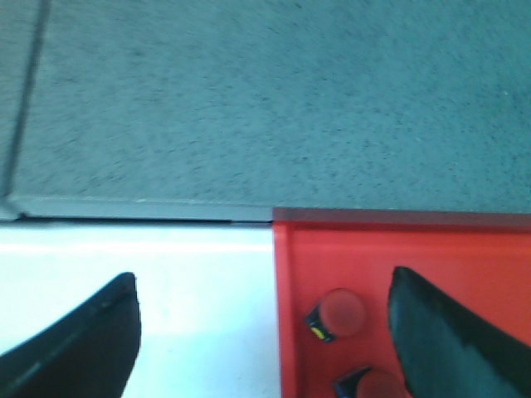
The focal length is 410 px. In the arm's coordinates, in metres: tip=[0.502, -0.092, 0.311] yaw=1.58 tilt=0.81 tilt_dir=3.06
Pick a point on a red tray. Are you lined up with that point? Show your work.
Red tray: at (482, 267)
Where the gripper would land, going straight down: (242, 359)
Error right in the image ≈ 0.248 m
Error up in the image ≈ 0.088 m
Image right, in the arm's axes = (cos(yaw), sin(yaw)) = (cos(1.58), sin(1.58)) = (-0.009, 1.000)
Image up, in the arm's axes = (-sin(yaw), cos(yaw)) = (-1.000, -0.009)
Move = error right × image right + error up × image up = 0.248 × (-0.009, 1.000) + 0.088 × (-1.000, -0.009) = (-0.090, 0.247) m
Goal = tip + move = (0.502, -0.092) + (-0.090, 0.247) = (0.412, 0.155) m
Length of the move = √((-0.090)² + 0.247²) = 0.263 m
Lined up (within 0.02 m)? 0.263 ≥ 0.02, so no
